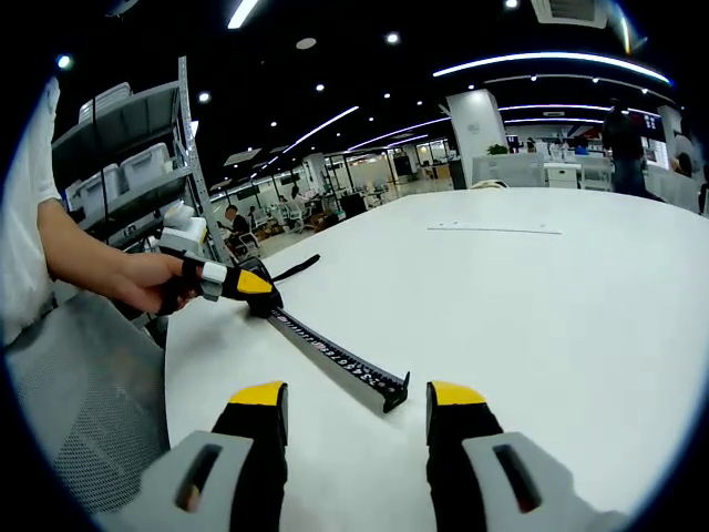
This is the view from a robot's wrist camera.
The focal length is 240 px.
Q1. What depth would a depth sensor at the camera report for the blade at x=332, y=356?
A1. That's 19.5 centimetres.

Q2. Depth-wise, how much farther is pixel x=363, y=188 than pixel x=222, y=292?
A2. It's 485.4 centimetres farther away.

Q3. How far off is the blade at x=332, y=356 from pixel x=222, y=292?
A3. Just about 20.5 centimetres.

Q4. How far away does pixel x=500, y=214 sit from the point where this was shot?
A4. Around 47.1 centimetres.

